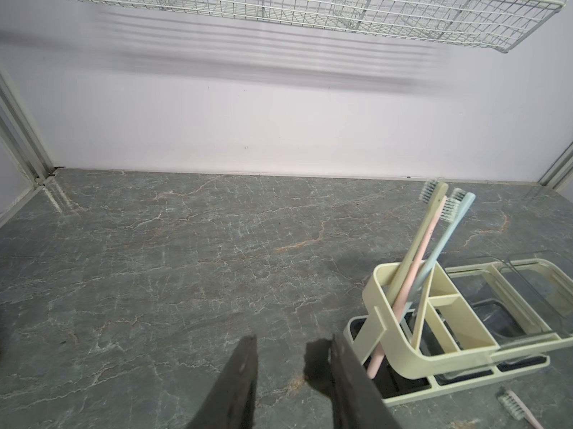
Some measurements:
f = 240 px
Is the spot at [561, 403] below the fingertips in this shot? Yes.
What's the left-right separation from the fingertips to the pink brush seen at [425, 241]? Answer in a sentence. I need to move sideways to line up with the pink brush seen at [425, 241], and the move is 12.3 cm to the right.
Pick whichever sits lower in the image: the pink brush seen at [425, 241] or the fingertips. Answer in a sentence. In the image, the fingertips appear lower than the pink brush seen at [425, 241].
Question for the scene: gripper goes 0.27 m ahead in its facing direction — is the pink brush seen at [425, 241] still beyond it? no
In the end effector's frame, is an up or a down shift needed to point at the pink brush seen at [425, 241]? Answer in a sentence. In the tool frame, the vertical direction toward the pink brush seen at [425, 241] is down.
